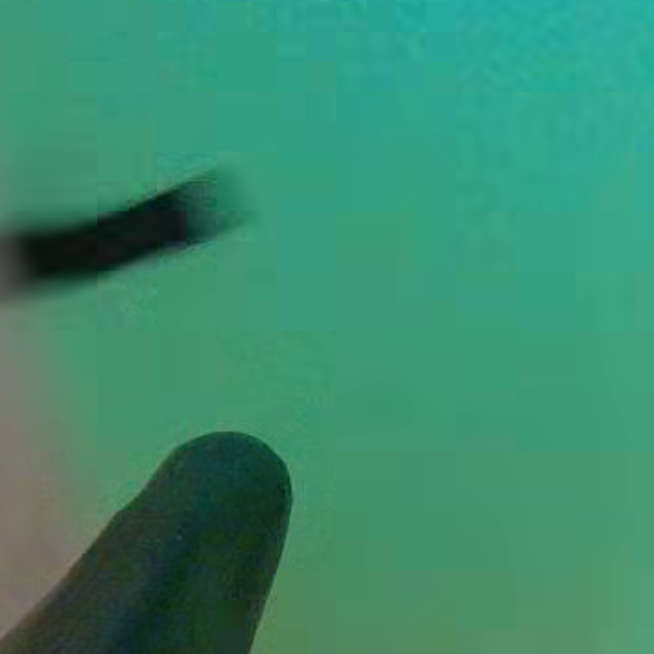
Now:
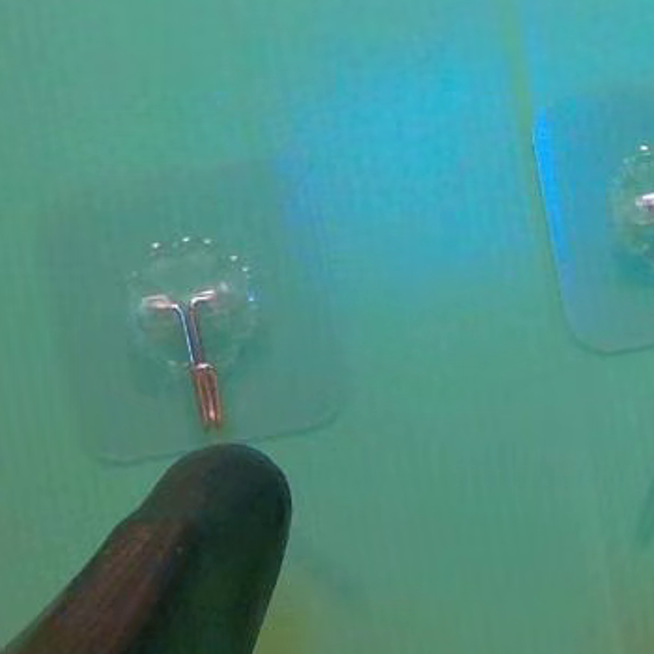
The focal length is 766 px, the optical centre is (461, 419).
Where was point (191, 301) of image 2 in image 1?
out of view
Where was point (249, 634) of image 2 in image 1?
on the gripper
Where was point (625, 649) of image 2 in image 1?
[604, 1]
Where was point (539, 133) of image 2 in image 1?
out of view
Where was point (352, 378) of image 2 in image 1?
out of view
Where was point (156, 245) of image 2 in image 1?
out of view
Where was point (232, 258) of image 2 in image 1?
out of view
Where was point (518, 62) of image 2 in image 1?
out of view
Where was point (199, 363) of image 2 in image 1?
out of view
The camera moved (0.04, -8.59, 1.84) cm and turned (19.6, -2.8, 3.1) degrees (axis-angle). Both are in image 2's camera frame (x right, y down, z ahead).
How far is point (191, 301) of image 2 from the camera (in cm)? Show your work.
Same point in image 1: out of view, so can't triangulate
Depth ≈ 16.1 cm
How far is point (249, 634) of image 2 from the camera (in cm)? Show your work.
Same point in image 1: it moves with the camera, so can't triangulate
Depth ≈ 8.9 cm
